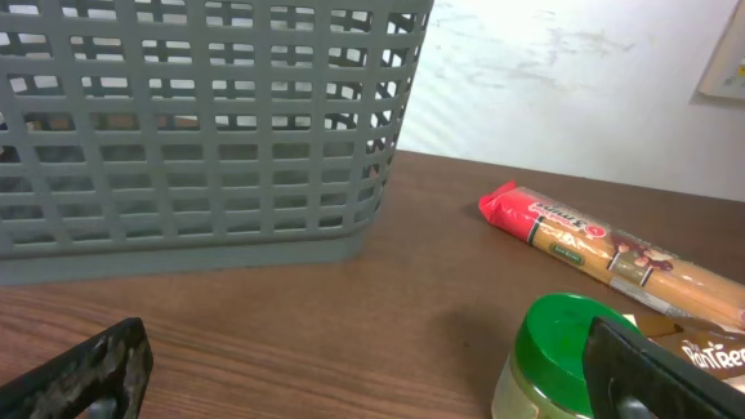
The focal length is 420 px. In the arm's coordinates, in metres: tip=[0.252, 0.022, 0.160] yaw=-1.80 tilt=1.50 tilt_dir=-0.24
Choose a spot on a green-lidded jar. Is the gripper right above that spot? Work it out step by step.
Green-lidded jar: pixel (541, 392)
Going straight down, the gripper lands: below the picture
Offset right in the picture ~ 0.099 m
Offset up in the picture ~ 0.071 m
Picture right, in the arm's axes = (cos(yaw), sin(yaw)) = (cos(-1.80), sin(-1.80)) = (-0.227, -0.974)
Picture up, in the arm's axes = (-sin(yaw), cos(yaw)) = (0.974, -0.227)
Move = offset right * picture right + offset up * picture up = 0.099 * (-0.227, -0.974) + 0.071 * (0.974, -0.227) = (0.047, -0.113) m
Target = tip + move = (0.252, 0.022) + (0.047, -0.113) = (0.299, -0.091) m
Distance to move = sqrt(0.047**2 + (-0.113)**2) = 0.122 m
Lined up (within 0.02 m)? 0.122 >= 0.02, so no
